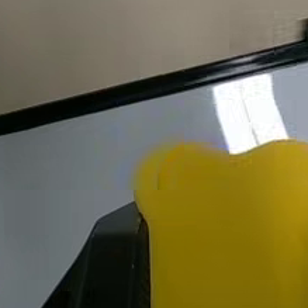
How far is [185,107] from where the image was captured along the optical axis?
117 mm

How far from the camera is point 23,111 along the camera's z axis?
0.120 meters

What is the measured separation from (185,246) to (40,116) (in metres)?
0.051

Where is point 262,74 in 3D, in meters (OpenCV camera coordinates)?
(0.023, -0.017, 0.117)

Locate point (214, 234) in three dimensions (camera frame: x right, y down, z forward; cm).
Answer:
(0.9, 1.2, 8.4)

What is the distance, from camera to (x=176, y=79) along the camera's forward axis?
0.118 m

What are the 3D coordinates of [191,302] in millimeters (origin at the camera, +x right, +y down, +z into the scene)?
(6, 22, 82)

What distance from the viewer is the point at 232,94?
11.6cm

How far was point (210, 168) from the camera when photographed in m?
0.087

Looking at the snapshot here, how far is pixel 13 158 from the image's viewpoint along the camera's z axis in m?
0.118

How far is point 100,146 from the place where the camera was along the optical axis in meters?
0.116

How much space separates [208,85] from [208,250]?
45 millimetres

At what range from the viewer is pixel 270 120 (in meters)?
0.114

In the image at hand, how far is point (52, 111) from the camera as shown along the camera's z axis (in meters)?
0.119
